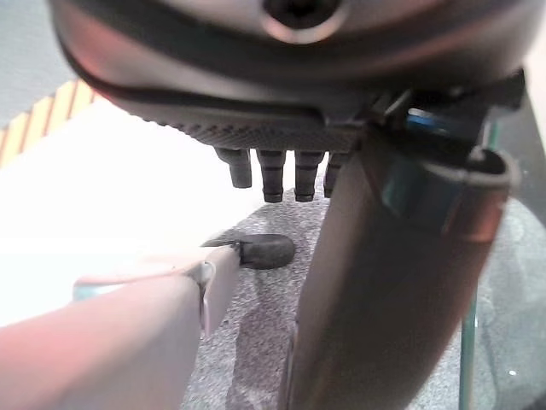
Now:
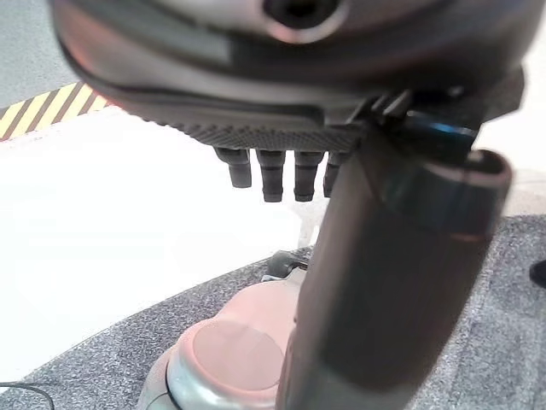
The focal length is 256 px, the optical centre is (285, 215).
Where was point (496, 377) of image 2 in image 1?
hidden
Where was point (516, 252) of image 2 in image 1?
hidden
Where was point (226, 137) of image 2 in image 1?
on the gripper
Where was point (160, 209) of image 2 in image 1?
[85, 247]
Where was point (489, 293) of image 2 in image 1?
hidden
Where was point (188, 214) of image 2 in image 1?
[113, 242]
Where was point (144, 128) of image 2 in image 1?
[44, 180]
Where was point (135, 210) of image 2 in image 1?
[61, 257]
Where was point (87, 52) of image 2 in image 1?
on the gripper
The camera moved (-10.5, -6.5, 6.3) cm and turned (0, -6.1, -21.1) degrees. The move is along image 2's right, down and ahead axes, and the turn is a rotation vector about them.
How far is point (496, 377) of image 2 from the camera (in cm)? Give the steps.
In image 1: hidden, so can't triangulate
Estimated depth ≈ 44.9 cm
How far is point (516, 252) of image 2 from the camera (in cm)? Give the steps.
In image 1: hidden, so can't triangulate
Estimated depth ≈ 47.6 cm
